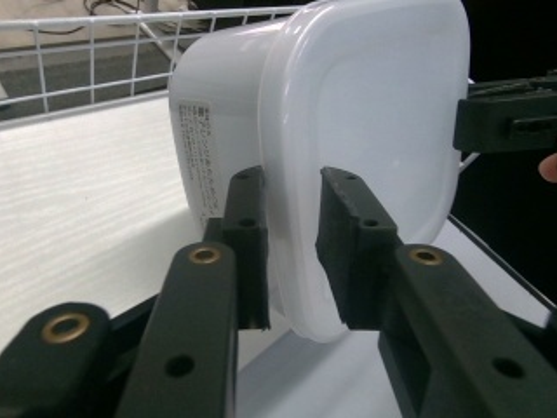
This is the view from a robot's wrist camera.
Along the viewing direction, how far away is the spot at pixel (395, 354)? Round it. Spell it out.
Three inches
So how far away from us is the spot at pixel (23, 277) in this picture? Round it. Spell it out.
Thirteen inches
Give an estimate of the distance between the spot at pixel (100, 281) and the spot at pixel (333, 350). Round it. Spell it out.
Ten inches
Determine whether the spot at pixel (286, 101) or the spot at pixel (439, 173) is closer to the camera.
The spot at pixel (286, 101)
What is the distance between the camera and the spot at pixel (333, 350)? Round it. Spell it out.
Sixteen inches
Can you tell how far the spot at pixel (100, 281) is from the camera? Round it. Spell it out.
Fourteen inches
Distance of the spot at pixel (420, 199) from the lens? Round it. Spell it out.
Eight inches
